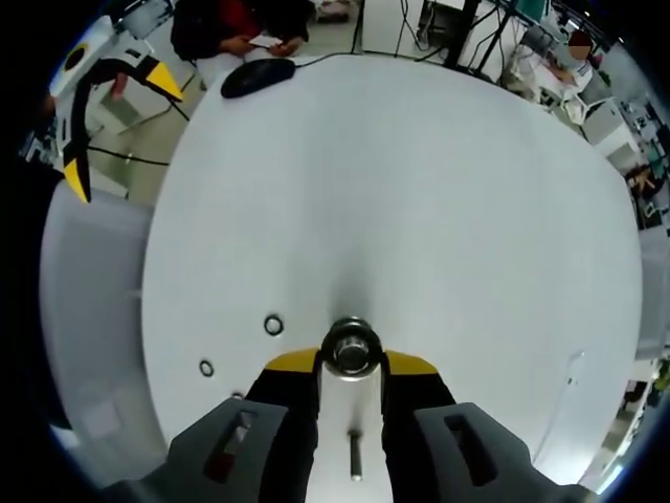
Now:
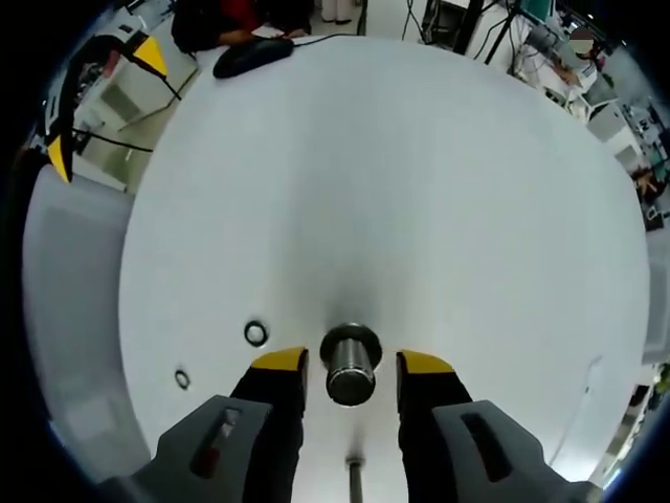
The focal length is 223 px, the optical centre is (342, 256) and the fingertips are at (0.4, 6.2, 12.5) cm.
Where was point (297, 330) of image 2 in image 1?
[307, 322]
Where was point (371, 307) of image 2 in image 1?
[369, 303]
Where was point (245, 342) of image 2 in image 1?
[264, 332]
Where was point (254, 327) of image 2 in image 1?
[272, 320]
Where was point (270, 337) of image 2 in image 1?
[284, 329]
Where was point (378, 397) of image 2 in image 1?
[372, 384]
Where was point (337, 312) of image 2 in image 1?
[341, 306]
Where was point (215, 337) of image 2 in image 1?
[237, 331]
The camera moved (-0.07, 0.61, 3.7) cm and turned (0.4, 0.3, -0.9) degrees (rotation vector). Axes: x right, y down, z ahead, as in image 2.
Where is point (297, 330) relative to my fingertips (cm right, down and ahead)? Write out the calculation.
Match in image 1: (307, 322)
Lens distortion: small
Corrected for the turn = (307, 322) rotated by (-0.4, -0.3, 0.9) degrees = (305, 323)
Shift in x = 305 − 297 = 8 px, too small to triangulate
Depth ≈ 14.0 cm
Right of the camera ≈ -3.0 cm
Down from the camera ≈ 4.9 cm
Offset = (right, down, depth) − fingertips = (-3.0, 4.9, 14.0) − (0.4, 6.2, 12.5) = (-3.4, -1.3, 1.5) cm
If I closed now, would that point be between the fingertips? maybe
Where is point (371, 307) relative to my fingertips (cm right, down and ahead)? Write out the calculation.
Match in image 1: (369, 303)
Lens distortion: small
Corrected for the turn = (369, 303) rotated by (-0.4, -0.3, 0.9) degrees = (367, 305)
Shift in x = 367 − 371 = -4 px, too small to triangulate
Depth ≈ 14.2 cm
Right of the camera = (x − centre x) × depth / focal length = (371 − 342) × 14.2 / 223 = 1.8 cm
Down from the camera = (y − centre y) × depth / focal length = (307 − 256) × 14.2 / 223 = 3.2 cm
Offset = (right, down, depth) − fingertips = (1.8, 3.2, 14.2) − (0.4, 6.2, 12.5) = (1.4, -3.0, 1.7) cm
If I closed now, would that point be between the fingertips? no
